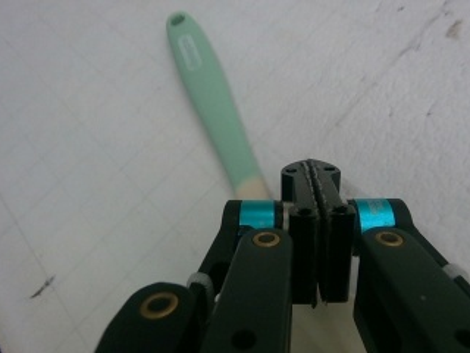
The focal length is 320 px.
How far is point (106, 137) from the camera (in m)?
0.148
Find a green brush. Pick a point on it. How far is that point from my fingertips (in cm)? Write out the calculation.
Where the fingertips would meet: pixel (299, 200), depth ≈ 11.2 cm
Green brush: pixel (216, 103), depth ≈ 13.9 cm
Ahead = object depth - fingertip depth = 13.9 - 11.2 = 2.7 cm
Right of the fingertips ≈ -3.4 cm
Down from the fingertips ≈ -4.0 cm
Total distance = √(ahead² + right² + down²) = √(2.7² + (-3.4)² + (-4.0)²) = 5.9 cm
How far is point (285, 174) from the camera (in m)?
0.096
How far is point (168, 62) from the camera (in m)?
0.159
